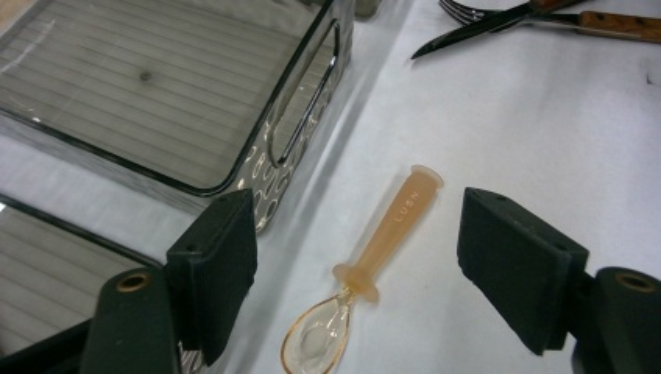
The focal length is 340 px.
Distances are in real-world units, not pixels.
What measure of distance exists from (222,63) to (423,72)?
5.69 inches

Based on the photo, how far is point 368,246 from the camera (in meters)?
0.185

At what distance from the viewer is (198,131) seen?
222 millimetres

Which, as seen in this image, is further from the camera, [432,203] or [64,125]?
[64,125]

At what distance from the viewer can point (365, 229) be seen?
197 mm

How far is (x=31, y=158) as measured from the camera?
217 mm

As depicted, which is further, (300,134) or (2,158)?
(2,158)

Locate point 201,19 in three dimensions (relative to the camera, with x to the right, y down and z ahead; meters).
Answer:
(-0.100, -0.130, 0.261)

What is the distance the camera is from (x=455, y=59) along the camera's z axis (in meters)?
0.243

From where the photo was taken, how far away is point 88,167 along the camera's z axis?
0.210 m

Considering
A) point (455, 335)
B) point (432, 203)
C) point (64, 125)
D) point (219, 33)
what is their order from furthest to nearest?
point (219, 33)
point (64, 125)
point (432, 203)
point (455, 335)

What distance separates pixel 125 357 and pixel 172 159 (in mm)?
185

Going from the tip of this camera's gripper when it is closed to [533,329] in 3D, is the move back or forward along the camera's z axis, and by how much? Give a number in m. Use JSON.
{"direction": "back", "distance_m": 0.042}

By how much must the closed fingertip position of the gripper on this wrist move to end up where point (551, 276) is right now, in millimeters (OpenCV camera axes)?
(35, 10, -46)

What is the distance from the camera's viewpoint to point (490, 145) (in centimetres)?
21.6

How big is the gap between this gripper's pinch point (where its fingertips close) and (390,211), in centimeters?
8.3

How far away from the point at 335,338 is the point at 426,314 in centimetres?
5.0

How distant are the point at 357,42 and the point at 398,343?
20.4 centimetres

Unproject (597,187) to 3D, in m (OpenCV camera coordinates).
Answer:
(0.162, 0.000, 0.203)

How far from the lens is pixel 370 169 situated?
8.34 inches

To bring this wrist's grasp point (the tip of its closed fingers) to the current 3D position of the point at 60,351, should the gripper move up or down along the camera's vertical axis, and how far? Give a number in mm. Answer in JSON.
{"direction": "down", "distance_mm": 22}

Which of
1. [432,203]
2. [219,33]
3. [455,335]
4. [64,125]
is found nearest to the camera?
[455,335]

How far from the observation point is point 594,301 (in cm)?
6.2

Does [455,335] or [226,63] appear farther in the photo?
[226,63]

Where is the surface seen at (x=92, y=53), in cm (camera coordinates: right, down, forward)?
(-17.7, -9.9, 24.9)

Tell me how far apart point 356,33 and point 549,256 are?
0.751 ft

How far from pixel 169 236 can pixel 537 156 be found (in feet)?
0.755
